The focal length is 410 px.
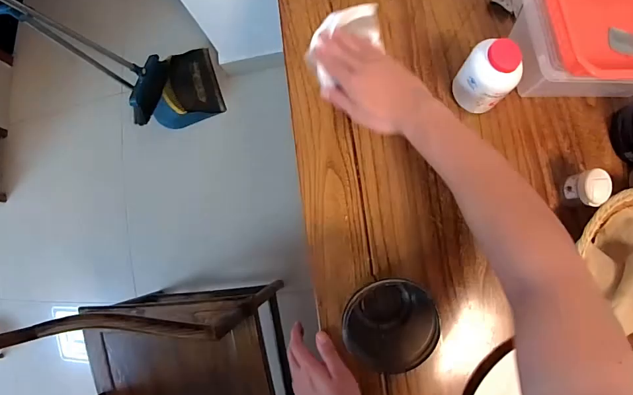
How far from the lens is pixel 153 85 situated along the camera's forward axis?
3.780 ft

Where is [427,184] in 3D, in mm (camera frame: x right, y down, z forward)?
(144, -15, 515)

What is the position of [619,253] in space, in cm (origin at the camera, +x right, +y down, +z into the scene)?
(43.5, 9.3, 46.4)

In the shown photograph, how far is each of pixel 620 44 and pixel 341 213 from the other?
0.426m

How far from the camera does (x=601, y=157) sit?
0.494 m

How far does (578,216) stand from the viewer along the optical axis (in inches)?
19.31

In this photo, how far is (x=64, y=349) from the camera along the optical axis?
444.2cm

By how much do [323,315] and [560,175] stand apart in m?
0.379

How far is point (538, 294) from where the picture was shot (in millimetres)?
284

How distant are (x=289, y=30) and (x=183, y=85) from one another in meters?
0.918

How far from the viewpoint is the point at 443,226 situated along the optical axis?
511 millimetres

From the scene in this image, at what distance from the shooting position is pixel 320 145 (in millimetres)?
528

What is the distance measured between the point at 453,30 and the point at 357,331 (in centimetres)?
43.6

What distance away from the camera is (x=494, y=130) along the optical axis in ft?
1.686

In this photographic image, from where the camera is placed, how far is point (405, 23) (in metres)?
0.532

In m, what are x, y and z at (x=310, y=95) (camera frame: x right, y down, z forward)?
(-0.009, -0.135, 0.530)
